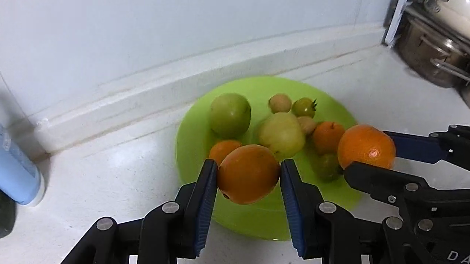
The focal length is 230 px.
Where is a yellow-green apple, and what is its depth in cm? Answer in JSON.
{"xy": [281, 134], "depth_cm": 22.0}
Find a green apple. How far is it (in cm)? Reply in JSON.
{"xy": [230, 114], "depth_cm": 23.7}
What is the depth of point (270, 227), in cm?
18.1
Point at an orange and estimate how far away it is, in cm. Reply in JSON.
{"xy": [249, 179], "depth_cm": 10.7}
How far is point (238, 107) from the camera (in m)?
0.241
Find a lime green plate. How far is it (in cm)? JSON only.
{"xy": [192, 126], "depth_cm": 25.6}
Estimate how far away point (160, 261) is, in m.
0.050
